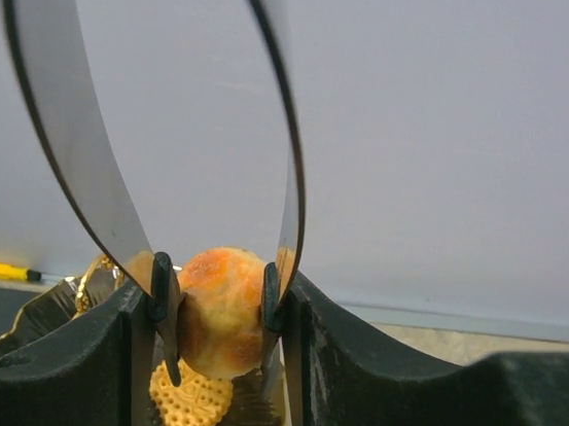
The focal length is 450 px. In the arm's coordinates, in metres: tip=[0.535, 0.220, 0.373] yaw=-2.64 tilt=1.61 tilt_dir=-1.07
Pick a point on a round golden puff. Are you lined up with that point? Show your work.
Round golden puff: at (219, 329)
Where the gripper would land if it went straight down: (218, 274)
Error right in the picture ~ 0.001 m
Error up in the picture ~ -0.022 m
Picture right, in the arm's axes = (cos(yaw), sin(yaw)) = (cos(-2.64), sin(-2.64)) = (-0.877, -0.481)
Picture up, in the arm's axes = (-sin(yaw), cos(yaw)) = (0.481, -0.877)
Move = error right * picture right + error up * picture up = 0.001 * (-0.877, -0.481) + (-0.022) * (0.481, -0.877) = (-0.011, 0.019) m
New position = tip + move = (0.535, 0.220) + (-0.011, 0.019) = (0.524, 0.239) m
Length of the move = sqrt((-0.011)**2 + 0.019**2) = 0.022 m
Lined up (within 0.02 m)? 0.022 >= 0.02, so no
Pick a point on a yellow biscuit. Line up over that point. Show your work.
Yellow biscuit: at (191, 403)
Where the gripper would land if it went straight down: (218, 274)
Error right in the picture ~ -0.012 m
Error up in the picture ~ -0.001 m
Picture right, in the arm's axes = (cos(yaw), sin(yaw)) = (cos(-2.64), sin(-2.64)) = (-0.877, -0.481)
Picture up, in the arm's axes = (-sin(yaw), cos(yaw)) = (0.481, -0.877)
Move = error right * picture right + error up * picture up = -0.012 * (-0.877, -0.481) + (-0.001) * (0.481, -0.877) = (0.010, 0.007) m
New position = tip + move = (0.535, 0.220) + (0.010, 0.007) = (0.545, 0.227) m
Length of the move = sqrt(0.010**2 + 0.007**2) = 0.012 m
Lined up before moving (within 0.02 m)? 0.012 < 0.02, so yes
